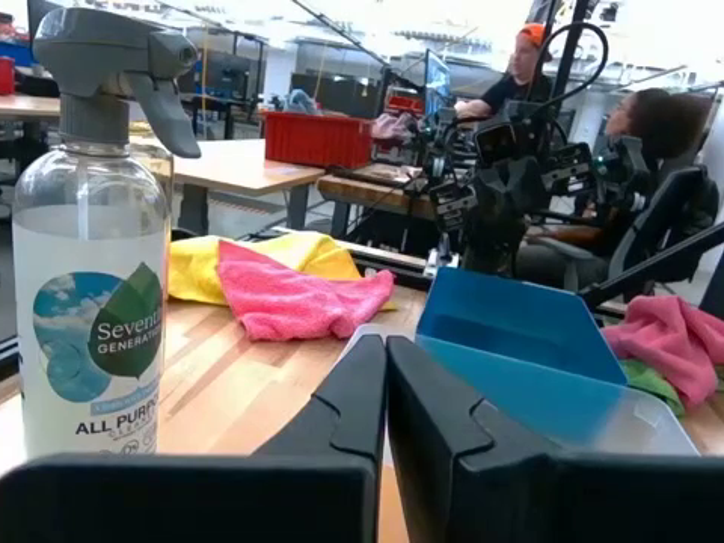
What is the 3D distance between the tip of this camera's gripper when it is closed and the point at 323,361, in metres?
0.404

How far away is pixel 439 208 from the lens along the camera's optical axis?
1.977 feet

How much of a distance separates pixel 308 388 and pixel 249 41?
18.872 ft

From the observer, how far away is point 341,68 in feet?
17.662

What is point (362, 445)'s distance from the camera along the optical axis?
2.37 inches

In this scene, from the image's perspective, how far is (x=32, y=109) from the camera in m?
2.502

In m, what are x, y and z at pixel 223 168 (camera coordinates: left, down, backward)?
(0.502, -0.375, -1.760)

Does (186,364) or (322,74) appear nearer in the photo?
(186,364)

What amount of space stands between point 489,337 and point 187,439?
41.0 cm

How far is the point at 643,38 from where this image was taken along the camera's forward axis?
5.077 meters

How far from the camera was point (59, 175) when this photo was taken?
0.720 feet

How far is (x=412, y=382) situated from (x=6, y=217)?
427.7 centimetres

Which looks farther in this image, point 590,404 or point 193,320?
point 193,320

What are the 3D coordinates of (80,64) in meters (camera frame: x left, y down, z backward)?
(0.124, -0.091, -0.209)

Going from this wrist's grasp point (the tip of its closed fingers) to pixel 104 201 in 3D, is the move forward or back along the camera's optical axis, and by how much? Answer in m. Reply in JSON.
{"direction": "forward", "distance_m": 0.113}

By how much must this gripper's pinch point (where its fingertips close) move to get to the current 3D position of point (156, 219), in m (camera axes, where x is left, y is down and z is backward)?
(0.112, -0.047, -0.137)

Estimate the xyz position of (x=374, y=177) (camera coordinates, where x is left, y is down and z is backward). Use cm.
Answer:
(-5.1, -38.7, -201.9)

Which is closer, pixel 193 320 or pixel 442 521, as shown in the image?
pixel 442 521

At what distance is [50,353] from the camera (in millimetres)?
233

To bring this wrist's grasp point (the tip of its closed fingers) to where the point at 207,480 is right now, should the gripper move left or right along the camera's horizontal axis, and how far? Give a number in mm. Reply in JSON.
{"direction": "left", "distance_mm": 17}

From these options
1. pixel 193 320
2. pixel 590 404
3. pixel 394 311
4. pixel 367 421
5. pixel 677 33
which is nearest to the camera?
pixel 367 421

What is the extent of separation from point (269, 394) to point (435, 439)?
38.2 cm

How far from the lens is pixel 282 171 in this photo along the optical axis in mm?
1901

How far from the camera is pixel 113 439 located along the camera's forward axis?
0.259 m

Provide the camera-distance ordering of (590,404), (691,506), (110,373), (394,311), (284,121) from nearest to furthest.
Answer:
(691,506) → (110,373) → (590,404) → (394,311) → (284,121)

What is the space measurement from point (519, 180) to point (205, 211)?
1.419 m

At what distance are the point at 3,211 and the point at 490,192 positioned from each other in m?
4.059
